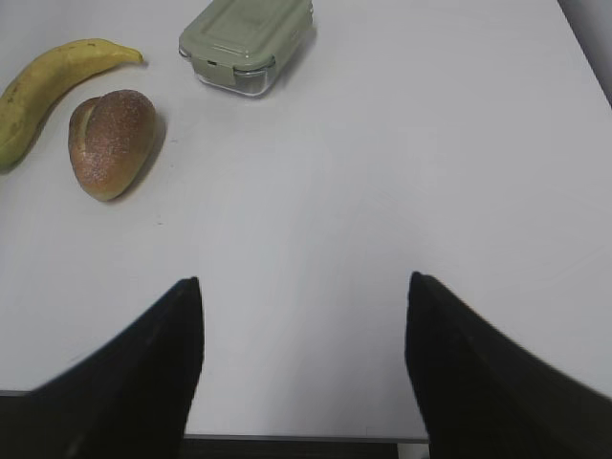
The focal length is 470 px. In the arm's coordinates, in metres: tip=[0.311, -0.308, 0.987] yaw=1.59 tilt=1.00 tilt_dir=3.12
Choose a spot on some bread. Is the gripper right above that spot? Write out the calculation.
Bread: at (111, 136)
Going straight down, the gripper lands at: (278, 436)
Gap right in the image ~ -0.140 m
Gap up in the image ~ 0.220 m
Image right, in the arm's axes = (cos(yaw), sin(yaw)) = (cos(1.59), sin(1.59)) = (-0.019, 1.000)
Image up, in the arm's axes = (-sin(yaw), cos(yaw)) = (-1.000, -0.019)
Move = gap right * image right + gap up * image up = -0.140 * (-0.019, 1.000) + 0.220 * (-1.000, -0.019) = (-0.217, -0.144) m
Goal = tip + move = (0.311, -0.308) + (-0.217, -0.144) = (0.094, -0.452) m
Length of the move = sqrt((-0.217)**2 + (-0.144)**2) = 0.260 m
Lined up (within 0.02 m)? 0.260 >= 0.02, so no
